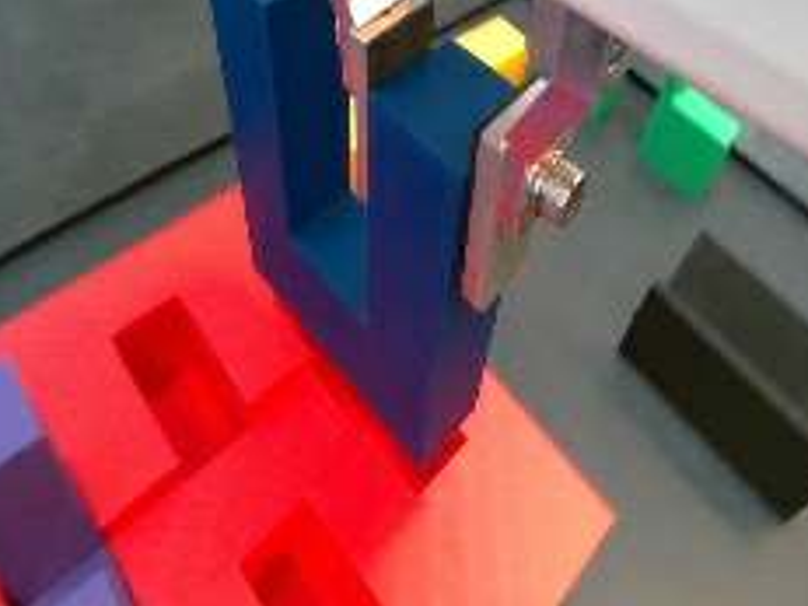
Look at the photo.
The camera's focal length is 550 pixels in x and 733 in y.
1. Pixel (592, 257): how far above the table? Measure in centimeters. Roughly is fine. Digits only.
0
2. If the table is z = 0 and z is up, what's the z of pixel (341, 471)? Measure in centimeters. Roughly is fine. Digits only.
5
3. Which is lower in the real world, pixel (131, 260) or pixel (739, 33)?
pixel (131, 260)
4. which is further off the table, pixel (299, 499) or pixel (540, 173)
pixel (540, 173)
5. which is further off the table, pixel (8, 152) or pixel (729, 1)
pixel (729, 1)
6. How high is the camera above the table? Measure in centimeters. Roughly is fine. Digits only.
27
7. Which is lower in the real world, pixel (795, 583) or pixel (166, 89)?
pixel (795, 583)
